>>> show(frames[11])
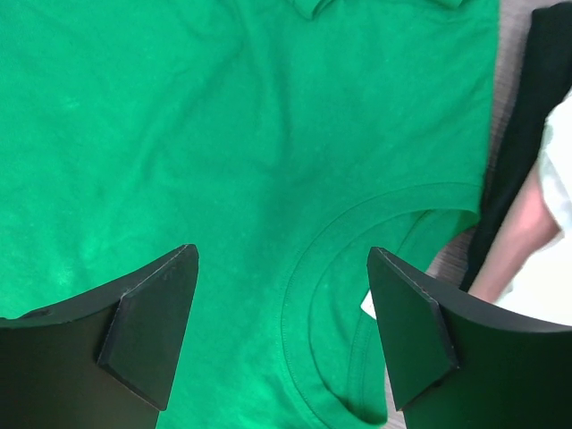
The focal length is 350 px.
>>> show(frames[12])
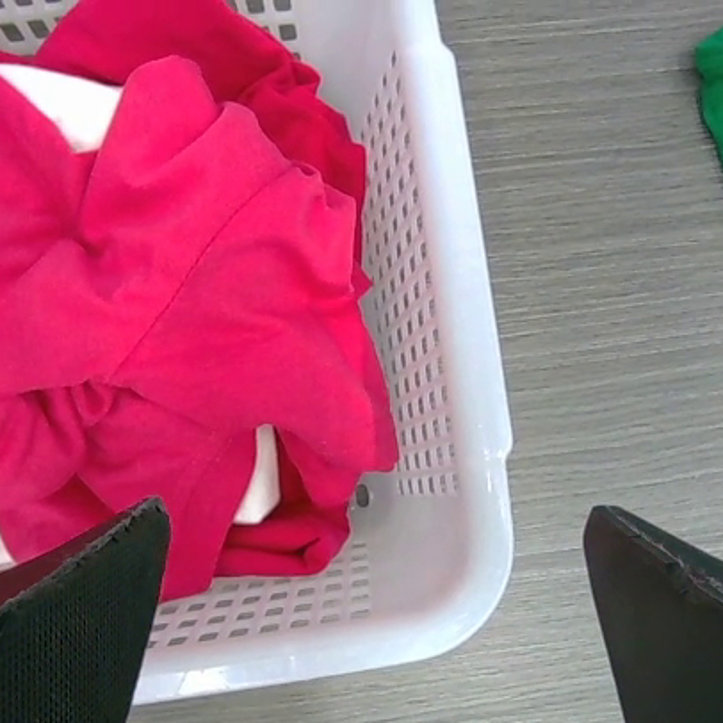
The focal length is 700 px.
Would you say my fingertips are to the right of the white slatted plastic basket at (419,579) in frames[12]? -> nope
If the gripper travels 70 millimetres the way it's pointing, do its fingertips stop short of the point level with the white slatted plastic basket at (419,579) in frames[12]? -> nope
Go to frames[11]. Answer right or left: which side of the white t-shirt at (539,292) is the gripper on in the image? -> left
